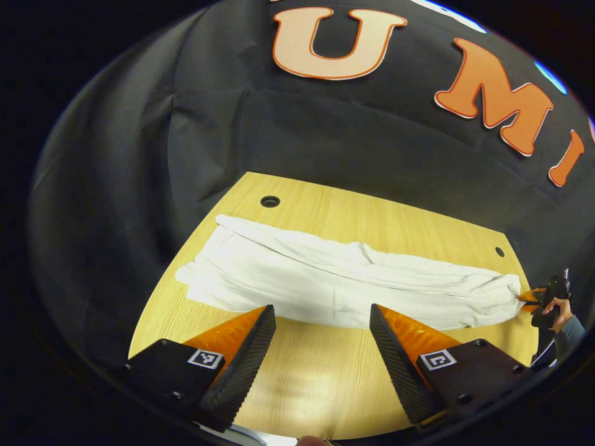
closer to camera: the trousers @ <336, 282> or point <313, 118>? The trousers @ <336, 282>
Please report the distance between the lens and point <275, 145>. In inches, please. 22.6 inches
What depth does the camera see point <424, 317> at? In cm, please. 30.8 centimetres
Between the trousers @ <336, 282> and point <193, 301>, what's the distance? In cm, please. 29.4 centimetres
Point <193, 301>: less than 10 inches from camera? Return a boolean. False
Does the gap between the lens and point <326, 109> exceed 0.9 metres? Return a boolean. False
